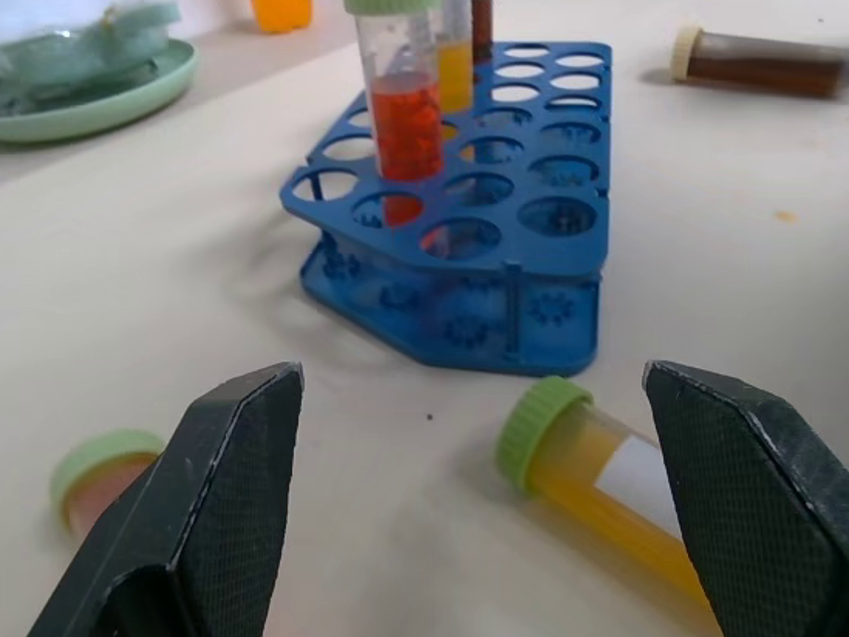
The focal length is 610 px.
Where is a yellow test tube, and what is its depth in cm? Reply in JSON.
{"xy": [568, 455], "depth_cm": 16.1}
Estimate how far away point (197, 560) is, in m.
0.060
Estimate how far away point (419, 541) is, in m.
0.164
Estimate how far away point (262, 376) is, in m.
0.092
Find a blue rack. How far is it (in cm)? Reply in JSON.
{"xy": [514, 297], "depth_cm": 19.5}
